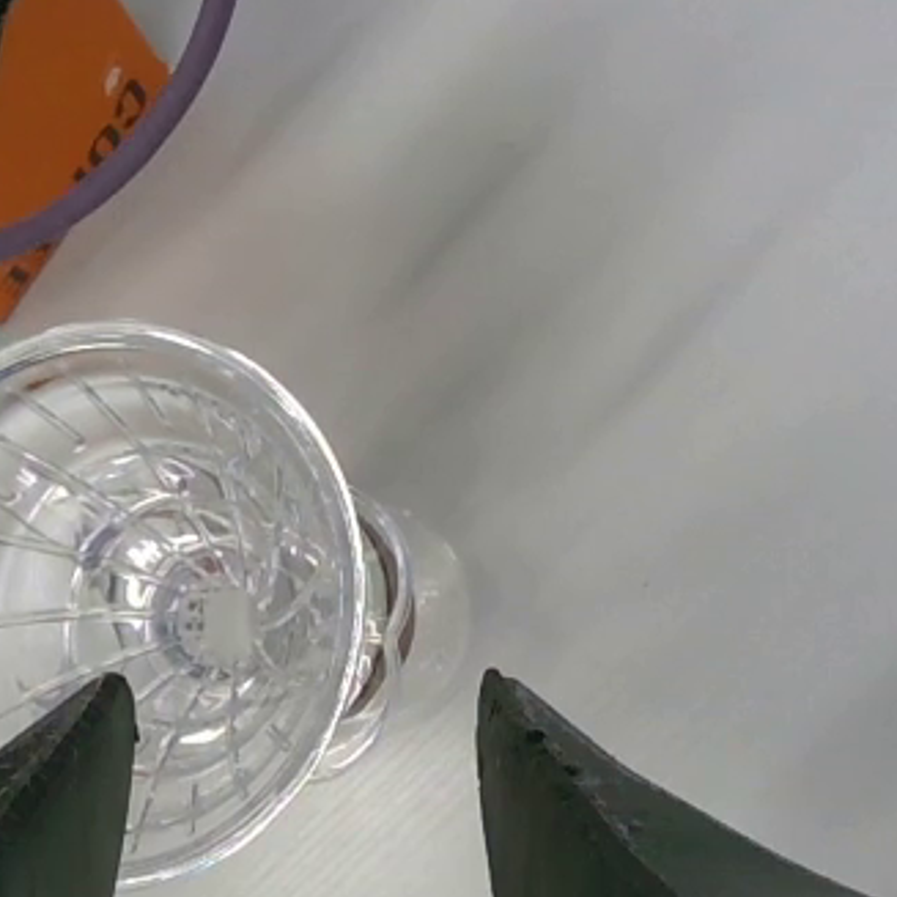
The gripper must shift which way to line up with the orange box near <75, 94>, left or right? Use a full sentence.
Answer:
With respect to the fingers, the orange box near <75, 94> is located on the left.
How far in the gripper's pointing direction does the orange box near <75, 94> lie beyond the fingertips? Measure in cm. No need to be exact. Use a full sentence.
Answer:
The forward offset of the orange box near <75, 94> from the gripper's fingertips along the approach axis is 29 cm.
